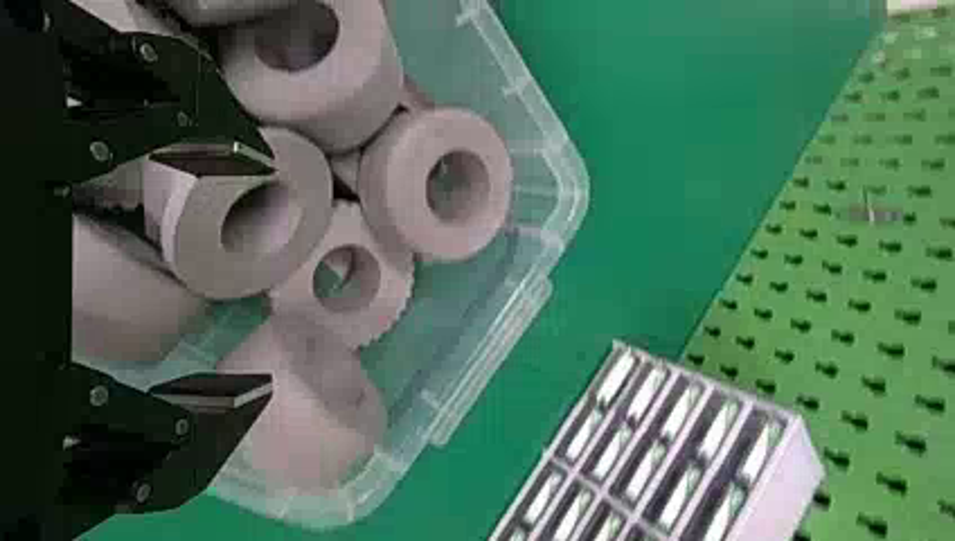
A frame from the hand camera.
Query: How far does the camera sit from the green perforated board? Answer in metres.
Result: around 0.639 m
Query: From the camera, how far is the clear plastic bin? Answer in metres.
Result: around 0.338 m
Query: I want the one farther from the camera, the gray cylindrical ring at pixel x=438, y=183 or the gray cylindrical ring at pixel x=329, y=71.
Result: the gray cylindrical ring at pixel x=438, y=183
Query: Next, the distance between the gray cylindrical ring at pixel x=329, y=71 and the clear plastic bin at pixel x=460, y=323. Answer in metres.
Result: around 0.176 m
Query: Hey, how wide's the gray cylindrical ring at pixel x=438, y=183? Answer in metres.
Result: around 0.103 m
